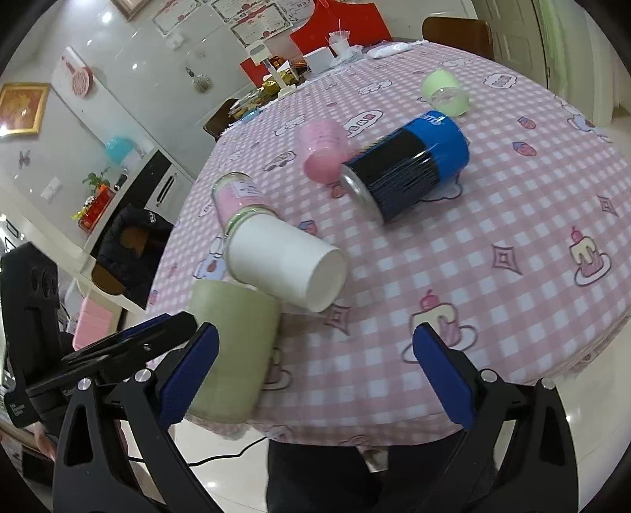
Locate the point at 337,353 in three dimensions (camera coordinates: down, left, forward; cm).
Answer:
(7.4, -1.8, 17.7)

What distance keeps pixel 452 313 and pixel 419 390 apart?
5.8 cm

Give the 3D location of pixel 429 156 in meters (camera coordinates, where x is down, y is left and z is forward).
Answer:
(-0.082, -0.093, 0.170)

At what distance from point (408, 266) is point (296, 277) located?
91 millimetres

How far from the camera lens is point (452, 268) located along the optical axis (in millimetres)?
167

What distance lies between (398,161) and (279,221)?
11.1 centimetres

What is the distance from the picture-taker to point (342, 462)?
29.0 cm

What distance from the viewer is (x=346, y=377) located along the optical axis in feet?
0.536

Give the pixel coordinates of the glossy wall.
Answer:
(119, 43)

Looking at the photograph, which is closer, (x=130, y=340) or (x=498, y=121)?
(x=130, y=340)

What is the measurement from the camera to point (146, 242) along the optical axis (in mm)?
959

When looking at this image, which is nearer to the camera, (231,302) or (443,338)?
(443,338)

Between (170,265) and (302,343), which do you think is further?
(170,265)

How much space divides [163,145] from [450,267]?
5.738ft

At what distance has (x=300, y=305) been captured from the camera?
0.586 ft

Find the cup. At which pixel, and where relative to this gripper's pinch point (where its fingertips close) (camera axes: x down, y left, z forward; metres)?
(232, 351), offset (0.031, 0.060, 0.029)

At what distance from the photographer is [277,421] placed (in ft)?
0.545

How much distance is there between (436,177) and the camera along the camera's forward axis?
180 mm

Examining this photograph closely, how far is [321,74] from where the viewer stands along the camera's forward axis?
67.5 centimetres
